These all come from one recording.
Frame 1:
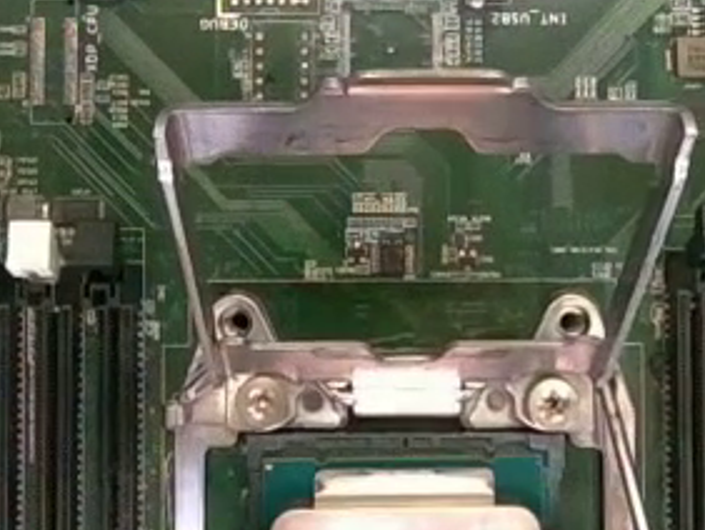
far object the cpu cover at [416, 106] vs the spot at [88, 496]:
the spot at [88, 496]
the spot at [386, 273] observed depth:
6.5in
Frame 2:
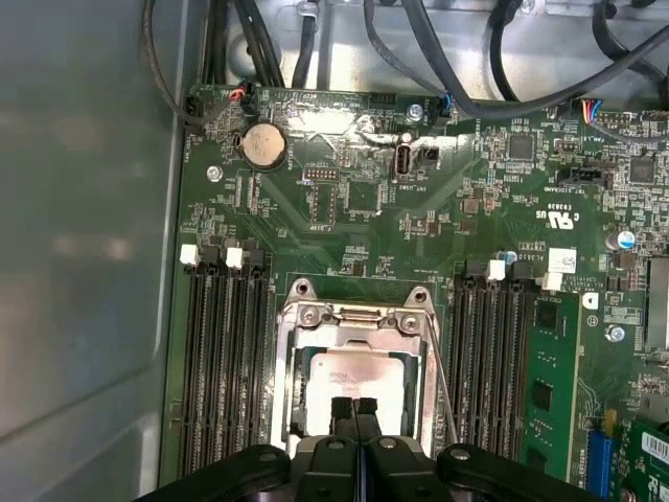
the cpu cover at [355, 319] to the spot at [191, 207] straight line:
3.7in
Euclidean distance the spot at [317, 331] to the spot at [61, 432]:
4.0in
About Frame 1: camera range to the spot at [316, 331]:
6.5in
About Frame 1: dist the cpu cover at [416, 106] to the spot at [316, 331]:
2.6in
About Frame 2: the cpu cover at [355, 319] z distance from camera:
7.5in
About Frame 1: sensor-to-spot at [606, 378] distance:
6.4in
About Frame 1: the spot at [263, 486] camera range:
6.3in
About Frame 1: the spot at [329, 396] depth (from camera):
6.4in
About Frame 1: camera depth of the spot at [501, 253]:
6.5in
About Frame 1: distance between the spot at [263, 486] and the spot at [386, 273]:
1.6in
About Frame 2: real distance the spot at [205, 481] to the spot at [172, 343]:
4.5in
